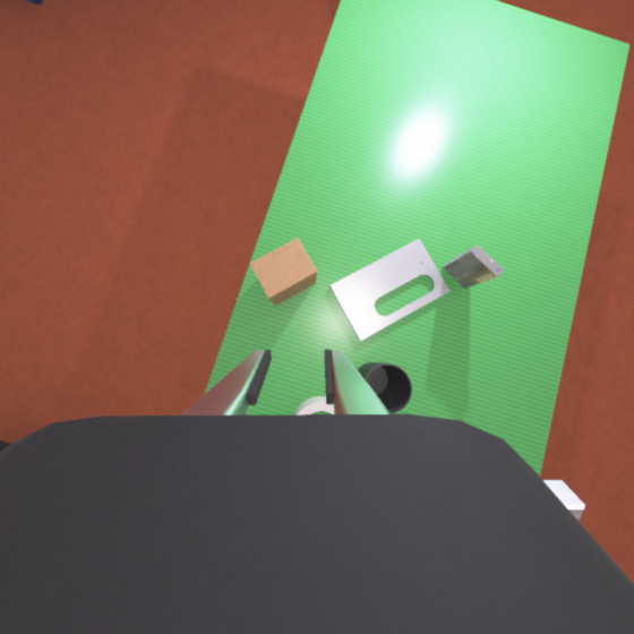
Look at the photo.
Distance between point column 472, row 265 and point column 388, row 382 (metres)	0.253 meters
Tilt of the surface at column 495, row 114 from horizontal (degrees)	0 deg
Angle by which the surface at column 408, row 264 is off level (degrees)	0 deg
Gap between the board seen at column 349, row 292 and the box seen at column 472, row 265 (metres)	0.016 meters
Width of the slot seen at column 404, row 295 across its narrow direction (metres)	0.039 meters
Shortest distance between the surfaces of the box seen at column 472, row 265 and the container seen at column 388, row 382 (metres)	0.222 meters
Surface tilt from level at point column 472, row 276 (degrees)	90 deg
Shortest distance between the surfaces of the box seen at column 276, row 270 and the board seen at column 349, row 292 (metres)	0.028 meters
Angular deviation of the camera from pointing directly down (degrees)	6 deg
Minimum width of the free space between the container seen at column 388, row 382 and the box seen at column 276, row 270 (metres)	0.175 meters
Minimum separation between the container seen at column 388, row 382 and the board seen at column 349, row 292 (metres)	0.043 meters
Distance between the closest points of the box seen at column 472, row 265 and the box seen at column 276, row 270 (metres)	0.255 meters
